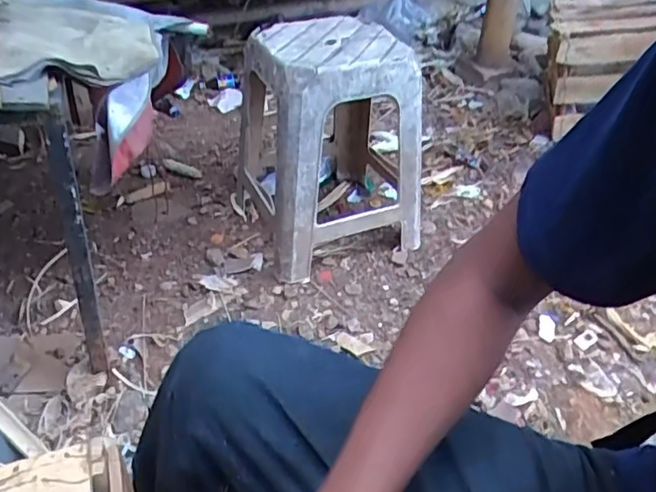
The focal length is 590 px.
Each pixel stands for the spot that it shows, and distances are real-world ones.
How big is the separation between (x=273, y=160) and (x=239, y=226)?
0.715 feet

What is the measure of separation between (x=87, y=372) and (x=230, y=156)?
933 mm

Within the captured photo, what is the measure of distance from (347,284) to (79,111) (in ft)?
3.25

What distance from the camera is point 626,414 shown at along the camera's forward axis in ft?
3.47

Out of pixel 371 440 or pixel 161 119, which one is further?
pixel 161 119

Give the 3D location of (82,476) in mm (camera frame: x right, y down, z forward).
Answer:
(-223, 209, 536)

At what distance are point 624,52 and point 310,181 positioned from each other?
1.23 meters

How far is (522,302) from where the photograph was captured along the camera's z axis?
42.7 centimetres

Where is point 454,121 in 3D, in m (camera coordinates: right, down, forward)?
(0.439, -0.433, 2.037)

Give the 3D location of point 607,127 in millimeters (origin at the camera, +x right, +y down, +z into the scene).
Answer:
(153, -65, 321)

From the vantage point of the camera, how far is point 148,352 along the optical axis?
3.731 ft

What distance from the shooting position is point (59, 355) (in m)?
1.12

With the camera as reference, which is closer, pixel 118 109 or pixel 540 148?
pixel 118 109

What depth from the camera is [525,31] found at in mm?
2668

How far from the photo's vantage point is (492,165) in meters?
1.81

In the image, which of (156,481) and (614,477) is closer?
(614,477)

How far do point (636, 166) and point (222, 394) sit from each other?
33.6 cm

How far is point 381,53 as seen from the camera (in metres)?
1.19

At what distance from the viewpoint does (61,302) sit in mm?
1218

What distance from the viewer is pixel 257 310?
1244 millimetres

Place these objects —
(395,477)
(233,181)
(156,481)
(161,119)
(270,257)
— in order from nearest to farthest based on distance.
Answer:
1. (395,477)
2. (156,481)
3. (270,257)
4. (233,181)
5. (161,119)

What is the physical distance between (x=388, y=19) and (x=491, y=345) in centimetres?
260.8

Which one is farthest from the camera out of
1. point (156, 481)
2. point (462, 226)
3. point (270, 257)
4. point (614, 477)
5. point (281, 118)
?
point (462, 226)
